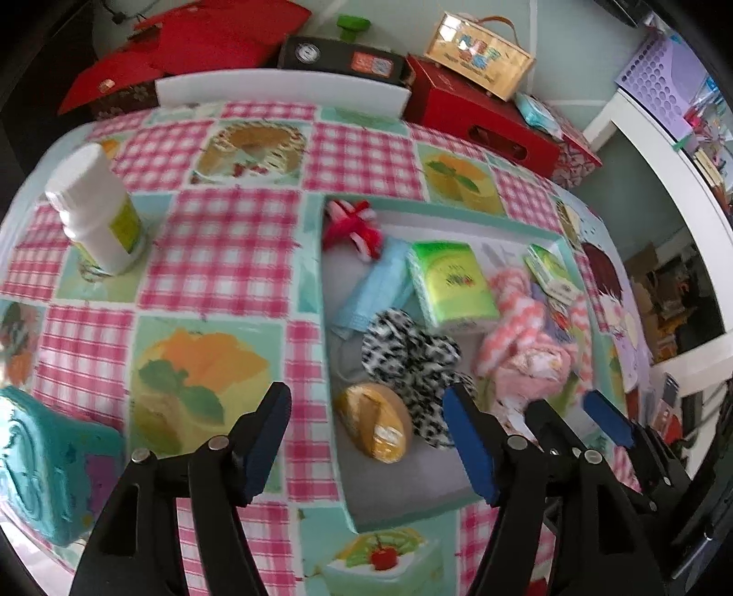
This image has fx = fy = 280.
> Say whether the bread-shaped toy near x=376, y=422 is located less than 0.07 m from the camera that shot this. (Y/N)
N.
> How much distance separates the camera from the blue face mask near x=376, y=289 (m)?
0.187 m.
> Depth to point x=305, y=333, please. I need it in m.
0.187 m.
